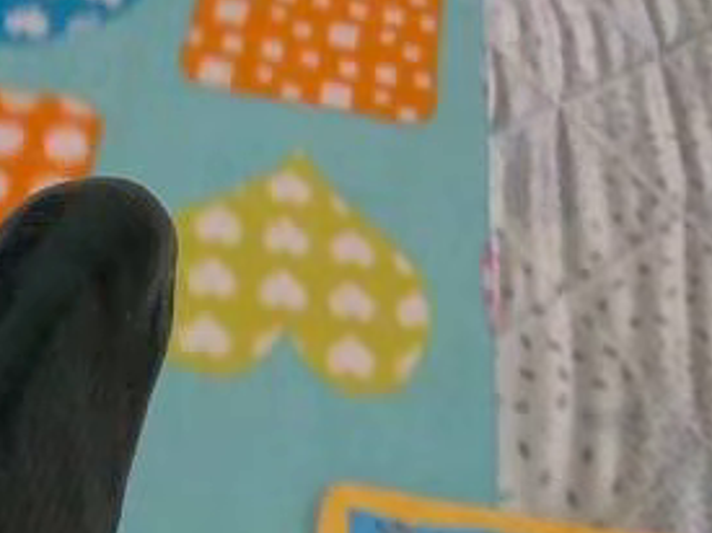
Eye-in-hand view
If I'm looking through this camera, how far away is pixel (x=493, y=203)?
~52.1 cm
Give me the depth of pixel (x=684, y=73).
~61.7 cm
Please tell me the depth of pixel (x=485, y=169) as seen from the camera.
~53.1 cm
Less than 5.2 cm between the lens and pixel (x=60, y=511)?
No
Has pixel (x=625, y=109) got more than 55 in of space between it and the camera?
No
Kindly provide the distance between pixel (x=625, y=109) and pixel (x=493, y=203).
~12.1 cm
